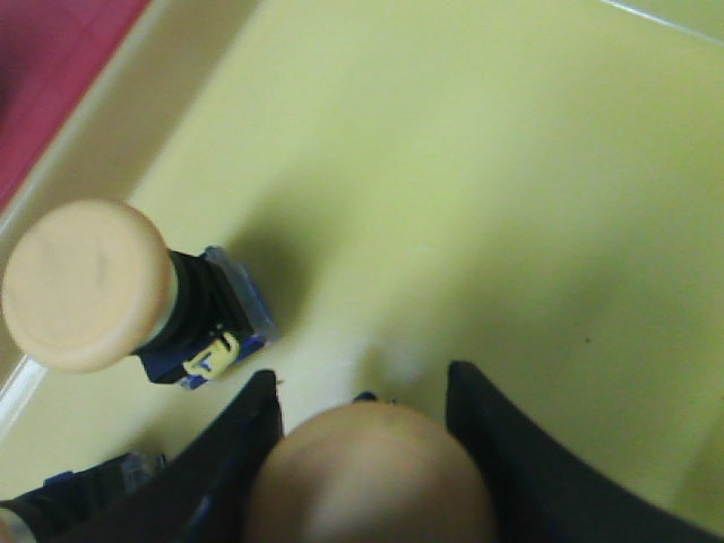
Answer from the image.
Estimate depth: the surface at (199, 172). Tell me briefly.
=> Maybe 0.206 m.
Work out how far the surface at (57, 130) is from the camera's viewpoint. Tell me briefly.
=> Close to 0.185 m.
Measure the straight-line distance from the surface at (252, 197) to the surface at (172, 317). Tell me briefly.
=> Estimated: 0.078 m.
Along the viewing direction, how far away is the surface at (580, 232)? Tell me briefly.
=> Somewhere near 0.176 m.
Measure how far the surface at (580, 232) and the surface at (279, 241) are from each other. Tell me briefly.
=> Just about 0.099 m.
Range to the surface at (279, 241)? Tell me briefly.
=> That's 0.195 m.
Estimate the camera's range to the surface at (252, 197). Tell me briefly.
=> The camera is 0.200 m from the surface at (252, 197).
